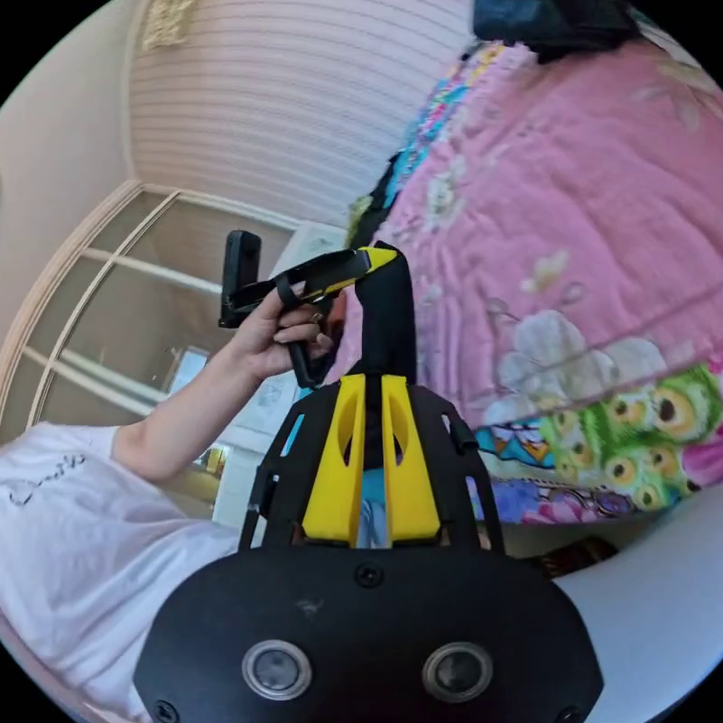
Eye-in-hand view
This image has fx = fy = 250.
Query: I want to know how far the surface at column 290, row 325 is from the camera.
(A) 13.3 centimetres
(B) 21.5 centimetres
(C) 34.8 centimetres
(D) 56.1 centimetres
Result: (B)
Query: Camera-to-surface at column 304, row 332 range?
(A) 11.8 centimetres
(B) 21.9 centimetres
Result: (B)
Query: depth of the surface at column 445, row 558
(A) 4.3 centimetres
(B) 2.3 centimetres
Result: (A)
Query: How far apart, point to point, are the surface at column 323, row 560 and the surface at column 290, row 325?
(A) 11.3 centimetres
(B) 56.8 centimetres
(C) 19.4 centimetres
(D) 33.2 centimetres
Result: (C)
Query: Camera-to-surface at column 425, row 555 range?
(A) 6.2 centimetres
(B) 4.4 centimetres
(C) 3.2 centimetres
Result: (B)
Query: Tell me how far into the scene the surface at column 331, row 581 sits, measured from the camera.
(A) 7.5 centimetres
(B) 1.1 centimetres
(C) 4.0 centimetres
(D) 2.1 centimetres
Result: (C)
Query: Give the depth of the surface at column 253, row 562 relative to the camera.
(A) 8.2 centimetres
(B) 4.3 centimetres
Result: (B)
